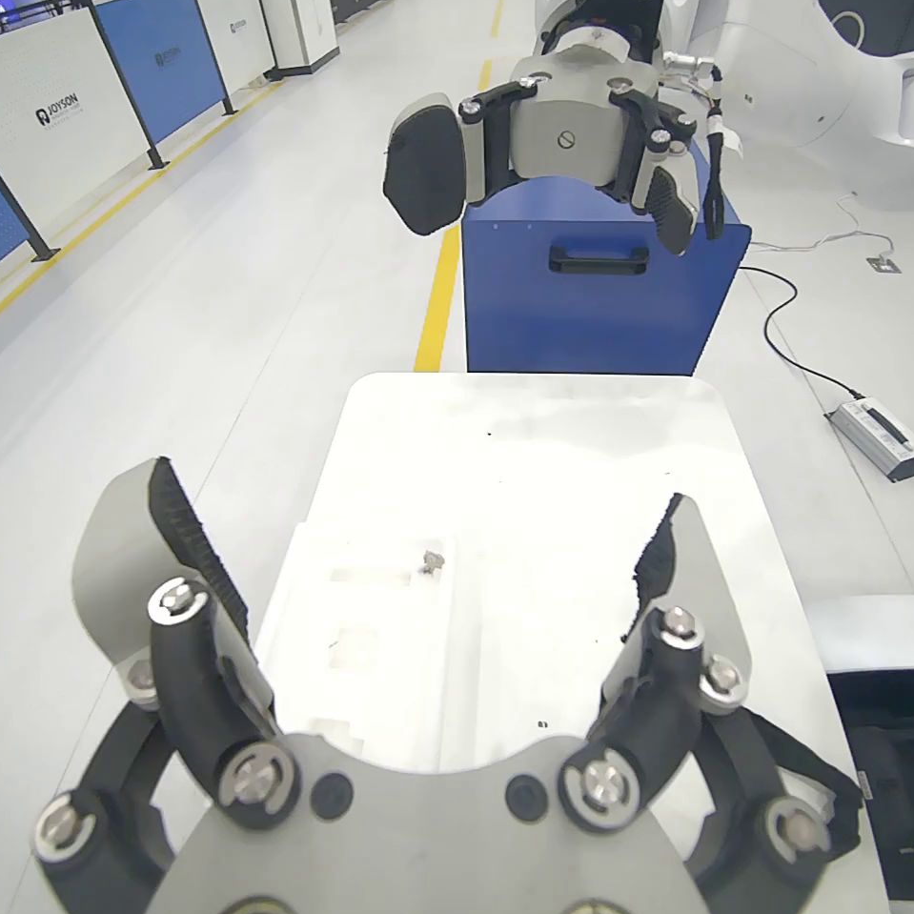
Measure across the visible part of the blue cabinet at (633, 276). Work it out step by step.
True span ≈ 40.2 cm
Edges: (463, 274), (733, 278)
Span in pixels = √((733 - 463)² + (278 - 274)²) = 270 px
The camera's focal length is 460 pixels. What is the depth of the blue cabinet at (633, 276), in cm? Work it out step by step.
Distance = focal length × true span / span in pixels = 460 × 40.2 / 270 = 68.5 cm
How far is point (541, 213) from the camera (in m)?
0.661
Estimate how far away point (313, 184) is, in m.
2.911
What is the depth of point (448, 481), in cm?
63.9
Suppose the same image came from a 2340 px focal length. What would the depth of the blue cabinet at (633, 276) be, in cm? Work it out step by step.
Distance = focal length × true span / span in pixels = 2340 × 40.2 / 270 = 348.4 cm
